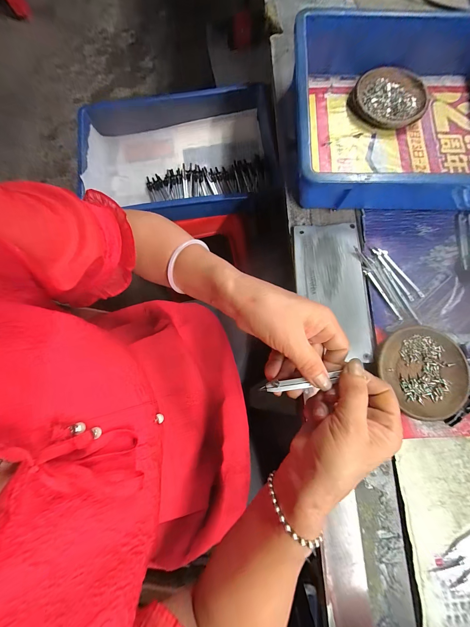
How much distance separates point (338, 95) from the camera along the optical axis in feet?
1.30

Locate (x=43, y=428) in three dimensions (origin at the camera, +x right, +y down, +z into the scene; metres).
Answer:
(-0.155, 0.093, 0.192)

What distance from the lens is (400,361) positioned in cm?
31.2

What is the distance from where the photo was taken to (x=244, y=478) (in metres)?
0.38

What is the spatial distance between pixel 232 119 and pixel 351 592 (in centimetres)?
85.8

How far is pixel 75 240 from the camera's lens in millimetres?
227

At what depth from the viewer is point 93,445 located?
209 millimetres

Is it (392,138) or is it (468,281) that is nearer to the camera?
(468,281)

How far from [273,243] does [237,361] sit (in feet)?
1.14

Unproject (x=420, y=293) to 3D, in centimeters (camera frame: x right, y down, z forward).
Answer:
(26.4, -2.9, 33.6)

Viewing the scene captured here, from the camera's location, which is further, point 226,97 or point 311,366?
point 226,97

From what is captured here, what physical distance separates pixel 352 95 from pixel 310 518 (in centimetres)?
57.3

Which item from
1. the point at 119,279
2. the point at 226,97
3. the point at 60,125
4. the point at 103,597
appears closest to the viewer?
the point at 103,597

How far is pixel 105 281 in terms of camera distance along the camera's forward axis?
291mm

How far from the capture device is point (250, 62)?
114.3cm

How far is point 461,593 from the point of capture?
263 mm

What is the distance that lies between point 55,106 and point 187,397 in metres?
1.50

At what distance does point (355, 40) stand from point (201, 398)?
61.0 centimetres

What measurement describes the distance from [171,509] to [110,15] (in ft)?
6.27

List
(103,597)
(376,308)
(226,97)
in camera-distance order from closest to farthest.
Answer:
1. (103,597)
2. (376,308)
3. (226,97)

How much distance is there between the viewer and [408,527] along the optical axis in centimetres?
27.8

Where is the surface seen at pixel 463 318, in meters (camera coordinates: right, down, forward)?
(0.317, 0.007, 0.327)

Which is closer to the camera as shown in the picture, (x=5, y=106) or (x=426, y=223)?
(x=426, y=223)
